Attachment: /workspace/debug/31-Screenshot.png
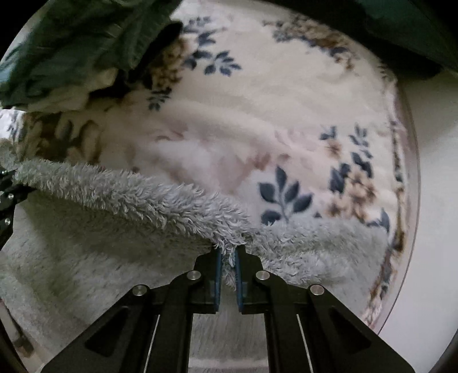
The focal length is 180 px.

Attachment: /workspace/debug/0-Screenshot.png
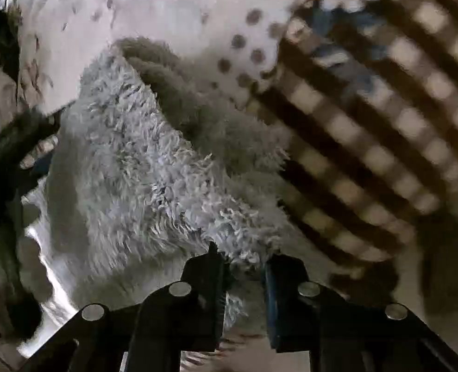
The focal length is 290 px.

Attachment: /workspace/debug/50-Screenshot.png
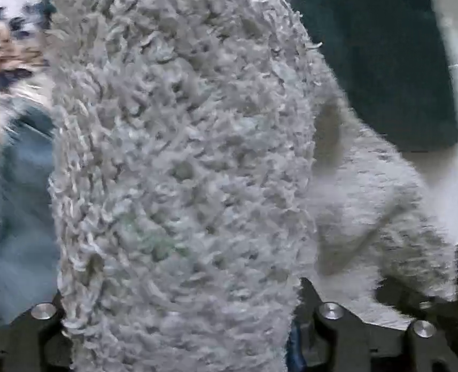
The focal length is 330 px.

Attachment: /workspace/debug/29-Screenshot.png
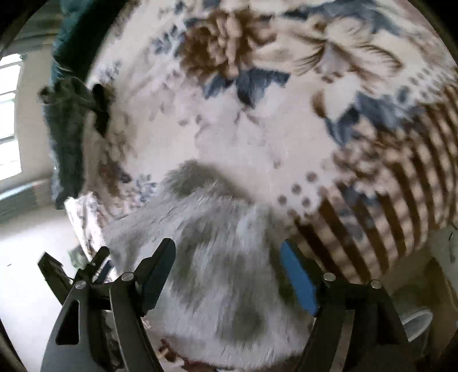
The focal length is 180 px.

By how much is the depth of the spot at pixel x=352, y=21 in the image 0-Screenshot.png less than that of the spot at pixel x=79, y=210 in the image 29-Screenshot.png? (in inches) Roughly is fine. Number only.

19

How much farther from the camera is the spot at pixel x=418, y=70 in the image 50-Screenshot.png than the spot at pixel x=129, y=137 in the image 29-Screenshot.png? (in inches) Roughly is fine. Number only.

11

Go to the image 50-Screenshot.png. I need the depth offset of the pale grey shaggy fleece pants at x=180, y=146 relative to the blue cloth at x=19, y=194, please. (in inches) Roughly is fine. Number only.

-8

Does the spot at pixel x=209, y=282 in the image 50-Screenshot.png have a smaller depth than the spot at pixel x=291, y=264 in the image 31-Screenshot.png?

Yes.

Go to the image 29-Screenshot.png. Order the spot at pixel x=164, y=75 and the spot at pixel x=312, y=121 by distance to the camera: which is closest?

spot at pixel x=312, y=121

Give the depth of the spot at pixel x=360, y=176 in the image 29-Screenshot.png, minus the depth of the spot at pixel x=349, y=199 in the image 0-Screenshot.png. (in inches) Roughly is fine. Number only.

-2

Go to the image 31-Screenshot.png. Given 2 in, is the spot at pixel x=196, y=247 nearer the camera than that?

No.

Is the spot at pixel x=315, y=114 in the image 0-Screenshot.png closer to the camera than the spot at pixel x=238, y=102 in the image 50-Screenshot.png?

No.

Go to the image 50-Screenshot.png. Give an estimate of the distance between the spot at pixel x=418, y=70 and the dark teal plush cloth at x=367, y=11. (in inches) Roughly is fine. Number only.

7

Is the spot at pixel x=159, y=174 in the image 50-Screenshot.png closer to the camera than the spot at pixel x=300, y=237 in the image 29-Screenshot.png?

Yes.

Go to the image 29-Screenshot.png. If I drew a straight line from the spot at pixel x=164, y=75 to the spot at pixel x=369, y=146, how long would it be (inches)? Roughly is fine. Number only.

16

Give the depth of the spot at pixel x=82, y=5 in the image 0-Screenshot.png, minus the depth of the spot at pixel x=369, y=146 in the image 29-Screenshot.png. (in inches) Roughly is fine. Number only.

5

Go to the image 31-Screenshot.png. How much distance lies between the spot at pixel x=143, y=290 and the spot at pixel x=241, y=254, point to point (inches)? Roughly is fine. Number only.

2

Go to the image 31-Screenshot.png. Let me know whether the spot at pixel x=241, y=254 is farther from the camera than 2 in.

Yes.

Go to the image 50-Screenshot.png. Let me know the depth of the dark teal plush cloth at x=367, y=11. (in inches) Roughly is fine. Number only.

25

